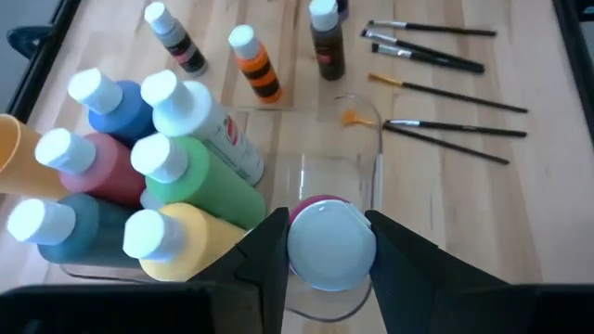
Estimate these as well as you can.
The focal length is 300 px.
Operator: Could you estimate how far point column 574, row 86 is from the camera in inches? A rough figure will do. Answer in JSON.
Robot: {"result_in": 12}
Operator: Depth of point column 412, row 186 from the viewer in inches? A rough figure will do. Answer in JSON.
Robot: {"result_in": 12}
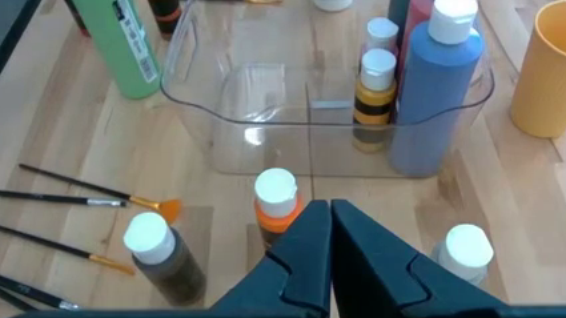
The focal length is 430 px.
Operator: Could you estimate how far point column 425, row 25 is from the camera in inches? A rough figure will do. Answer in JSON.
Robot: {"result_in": 11}
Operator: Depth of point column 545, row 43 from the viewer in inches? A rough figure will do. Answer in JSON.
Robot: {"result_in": 13}
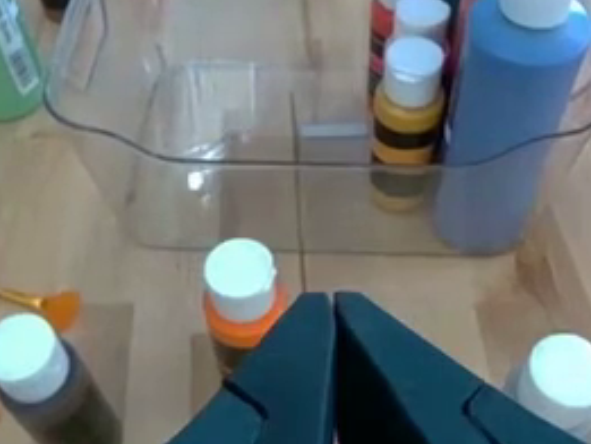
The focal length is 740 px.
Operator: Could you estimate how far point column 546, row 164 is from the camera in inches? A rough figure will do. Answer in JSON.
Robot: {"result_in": 13}
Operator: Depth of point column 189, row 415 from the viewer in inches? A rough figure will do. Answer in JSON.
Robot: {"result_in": 14}
